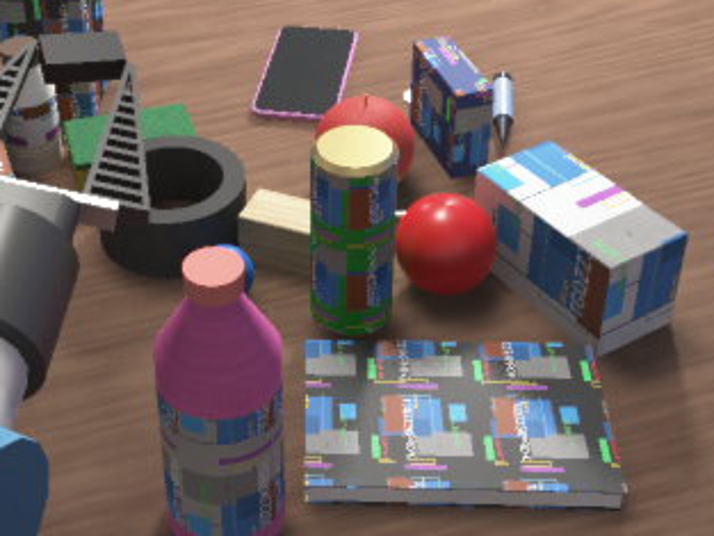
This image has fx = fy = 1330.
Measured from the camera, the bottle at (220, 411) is 66 cm away.
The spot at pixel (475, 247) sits 87 cm from the camera.
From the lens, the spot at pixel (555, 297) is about 88 cm away.
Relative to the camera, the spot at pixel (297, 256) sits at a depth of 91 cm.
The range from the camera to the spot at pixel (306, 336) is 87 cm.
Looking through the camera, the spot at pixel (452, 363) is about 84 cm away.
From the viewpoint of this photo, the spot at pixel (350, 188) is 80 cm away.
